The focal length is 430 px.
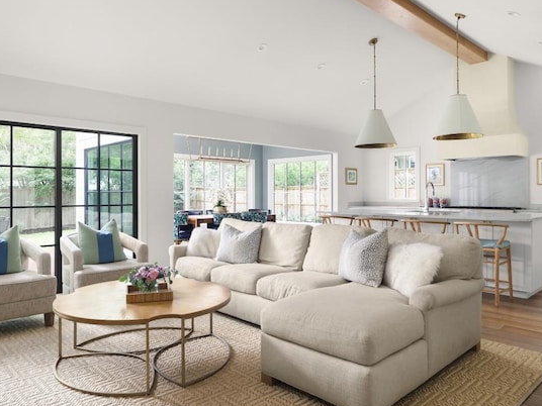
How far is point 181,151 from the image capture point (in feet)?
30.0

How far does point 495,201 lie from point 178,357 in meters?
6.28

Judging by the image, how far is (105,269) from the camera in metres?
4.20

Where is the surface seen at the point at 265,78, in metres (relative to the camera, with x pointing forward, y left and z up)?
(5.95, 0.08, 1.73)

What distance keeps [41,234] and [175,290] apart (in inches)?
100

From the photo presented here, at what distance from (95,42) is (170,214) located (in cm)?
240

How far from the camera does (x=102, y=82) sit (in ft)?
16.5

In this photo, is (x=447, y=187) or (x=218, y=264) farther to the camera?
(x=447, y=187)

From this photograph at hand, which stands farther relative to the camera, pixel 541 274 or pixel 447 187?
pixel 447 187

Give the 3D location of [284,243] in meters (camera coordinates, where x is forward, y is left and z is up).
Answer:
(4.14, -0.13, -0.40)

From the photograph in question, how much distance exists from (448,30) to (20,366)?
5693mm

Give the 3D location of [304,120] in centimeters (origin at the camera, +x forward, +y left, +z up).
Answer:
(774, -61, 149)

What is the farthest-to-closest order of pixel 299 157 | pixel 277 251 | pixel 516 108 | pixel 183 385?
pixel 299 157, pixel 516 108, pixel 277 251, pixel 183 385

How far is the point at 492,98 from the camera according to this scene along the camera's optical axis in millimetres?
6675

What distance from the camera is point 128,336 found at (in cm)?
346

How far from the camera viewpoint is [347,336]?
217 centimetres

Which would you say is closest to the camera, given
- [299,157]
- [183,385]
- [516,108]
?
[183,385]

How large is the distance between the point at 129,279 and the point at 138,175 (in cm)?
283

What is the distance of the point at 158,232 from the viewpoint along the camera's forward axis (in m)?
5.76

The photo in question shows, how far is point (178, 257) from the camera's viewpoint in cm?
471

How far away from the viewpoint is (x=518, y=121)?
6.99 metres

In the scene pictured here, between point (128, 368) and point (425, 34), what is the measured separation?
16.2 ft

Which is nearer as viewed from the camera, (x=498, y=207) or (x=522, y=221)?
(x=522, y=221)
